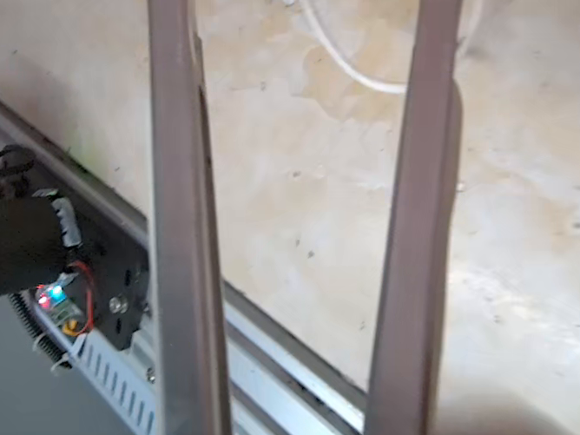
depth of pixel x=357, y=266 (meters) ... 0.283
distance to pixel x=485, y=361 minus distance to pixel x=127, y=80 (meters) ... -0.134
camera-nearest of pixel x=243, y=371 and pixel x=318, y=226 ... pixel x=318, y=226
